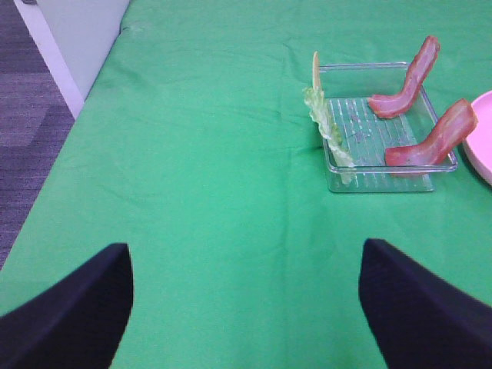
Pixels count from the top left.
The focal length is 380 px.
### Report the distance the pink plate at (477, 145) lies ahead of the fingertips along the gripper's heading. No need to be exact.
33 centimeters

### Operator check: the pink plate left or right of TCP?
right

